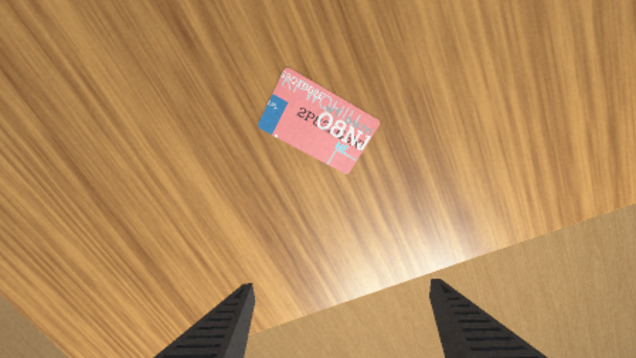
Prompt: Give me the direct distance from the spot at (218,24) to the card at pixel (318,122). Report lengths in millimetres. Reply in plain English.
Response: The segment joining the spot at (218,24) and the card at pixel (318,122) has a length of 100 mm.

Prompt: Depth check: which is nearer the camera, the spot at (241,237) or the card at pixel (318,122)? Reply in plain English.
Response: Of the spot at (241,237) and the card at pixel (318,122), the one in front from the camera's view is the card at pixel (318,122).

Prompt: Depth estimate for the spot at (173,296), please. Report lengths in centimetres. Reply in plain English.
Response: The camera sees the spot at (173,296) at a depth of 39.2 cm.

